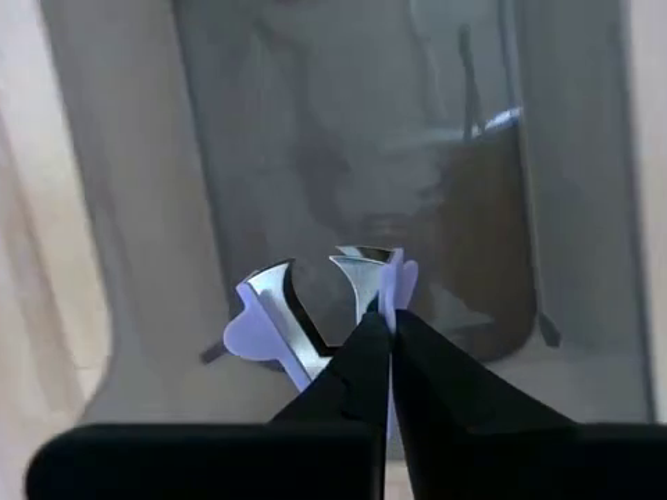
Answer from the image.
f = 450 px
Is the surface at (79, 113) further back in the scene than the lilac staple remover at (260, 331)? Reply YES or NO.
YES
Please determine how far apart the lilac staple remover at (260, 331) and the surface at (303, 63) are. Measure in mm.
101 mm or so.
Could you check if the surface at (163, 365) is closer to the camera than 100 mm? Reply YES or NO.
NO
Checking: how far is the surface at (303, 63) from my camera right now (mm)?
Estimated at 169 mm.
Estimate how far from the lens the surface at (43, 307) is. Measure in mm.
About 225 mm from the camera.
